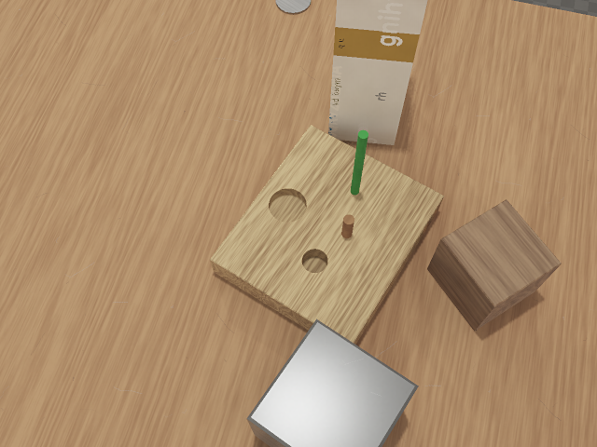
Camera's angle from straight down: 25 deg
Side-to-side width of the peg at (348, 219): 0.5 cm
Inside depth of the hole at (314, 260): 1.0 cm
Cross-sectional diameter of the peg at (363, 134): 0.5 cm
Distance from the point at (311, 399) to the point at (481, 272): 10.0 cm
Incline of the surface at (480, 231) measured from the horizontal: 0 deg
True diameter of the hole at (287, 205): 2.0 cm
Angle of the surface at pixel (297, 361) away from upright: 89 deg
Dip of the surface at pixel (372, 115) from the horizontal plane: 90 deg
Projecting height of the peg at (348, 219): 1.7 cm
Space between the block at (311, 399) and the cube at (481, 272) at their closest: 5.4 cm
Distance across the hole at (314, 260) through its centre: 1.3 cm
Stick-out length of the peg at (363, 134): 5.5 cm
